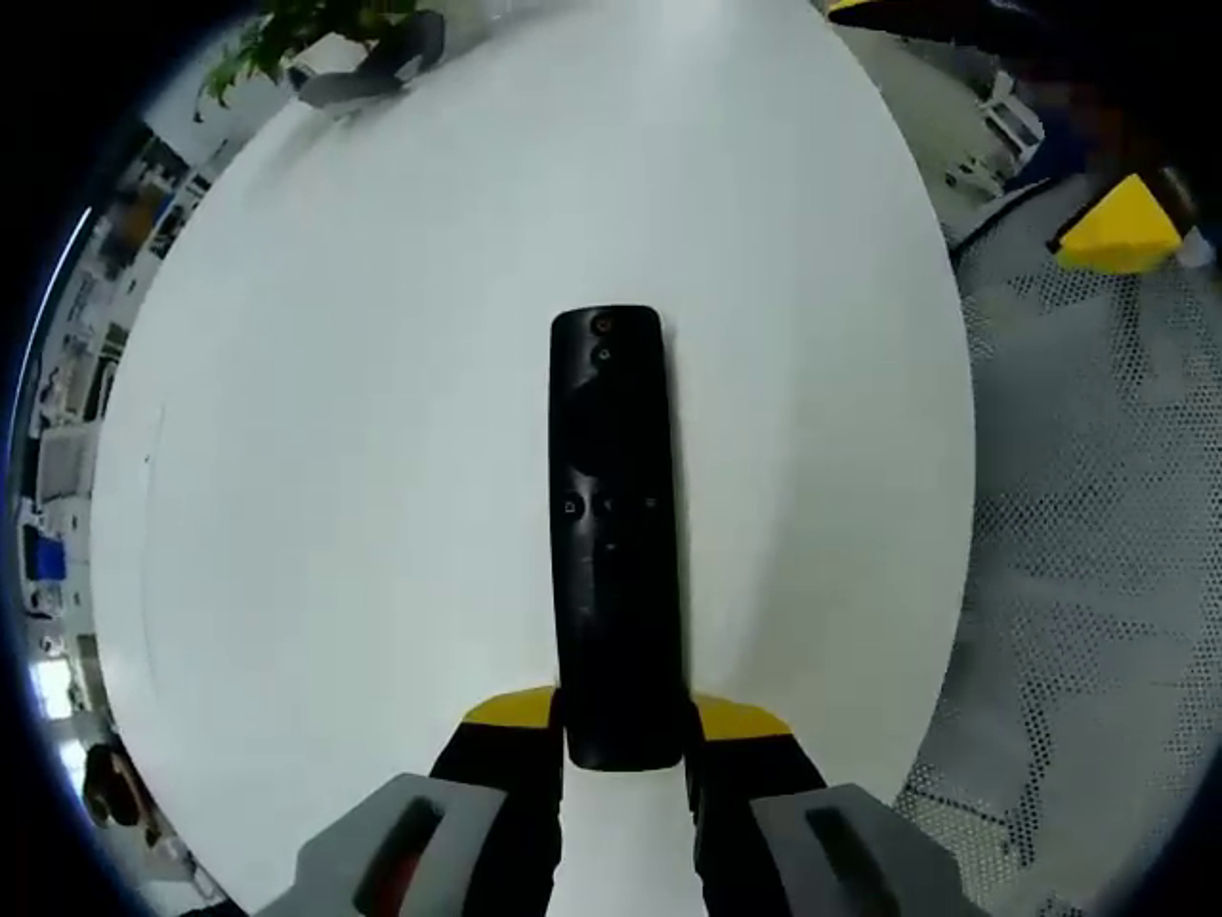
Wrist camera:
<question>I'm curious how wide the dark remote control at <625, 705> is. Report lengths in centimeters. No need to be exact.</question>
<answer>3</answer>
